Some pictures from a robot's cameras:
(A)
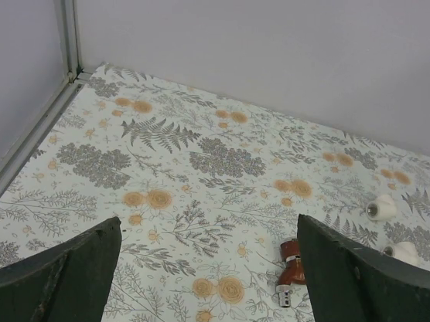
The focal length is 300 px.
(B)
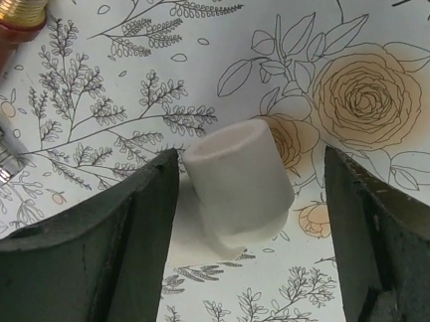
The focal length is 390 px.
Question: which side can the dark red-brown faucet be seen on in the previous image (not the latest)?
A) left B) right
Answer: B)

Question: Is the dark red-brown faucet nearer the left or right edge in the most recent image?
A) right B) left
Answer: B)

